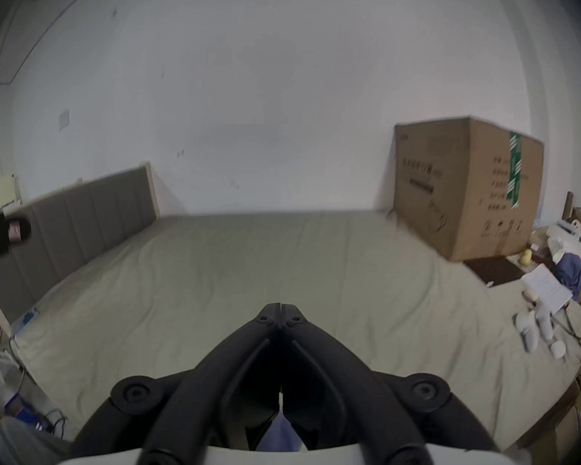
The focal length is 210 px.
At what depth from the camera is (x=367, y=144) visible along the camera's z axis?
1.030 meters

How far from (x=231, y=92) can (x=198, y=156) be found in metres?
0.423

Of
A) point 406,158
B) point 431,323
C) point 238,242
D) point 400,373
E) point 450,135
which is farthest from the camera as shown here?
point 406,158

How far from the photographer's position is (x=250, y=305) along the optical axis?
0.502 m

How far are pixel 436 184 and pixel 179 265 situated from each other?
3.310 feet

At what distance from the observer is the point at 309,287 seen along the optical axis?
56.1 cm

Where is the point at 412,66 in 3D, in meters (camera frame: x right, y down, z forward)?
(0.714, -0.923, 0.805)

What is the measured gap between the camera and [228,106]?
98.0 centimetres

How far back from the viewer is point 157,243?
32.89 inches

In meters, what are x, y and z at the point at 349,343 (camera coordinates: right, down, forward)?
(0.121, 0.226, 0.381)

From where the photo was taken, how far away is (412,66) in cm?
80.3

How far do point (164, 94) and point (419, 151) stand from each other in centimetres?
144.9

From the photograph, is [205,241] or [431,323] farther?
[205,241]

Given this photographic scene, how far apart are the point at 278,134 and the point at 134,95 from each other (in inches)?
41.36

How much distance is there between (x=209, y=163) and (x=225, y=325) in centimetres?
97.7

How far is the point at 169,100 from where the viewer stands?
0.960 metres

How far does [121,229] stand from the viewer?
0.886 m

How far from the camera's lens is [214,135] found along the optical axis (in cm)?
105.0

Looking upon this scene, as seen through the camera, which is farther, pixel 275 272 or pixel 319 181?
pixel 319 181

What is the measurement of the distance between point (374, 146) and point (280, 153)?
1.735ft

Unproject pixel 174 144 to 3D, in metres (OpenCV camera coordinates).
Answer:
(-0.706, -0.531, 1.075)

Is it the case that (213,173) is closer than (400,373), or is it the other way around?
(400,373)

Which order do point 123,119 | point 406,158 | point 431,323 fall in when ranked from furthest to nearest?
point 123,119
point 406,158
point 431,323
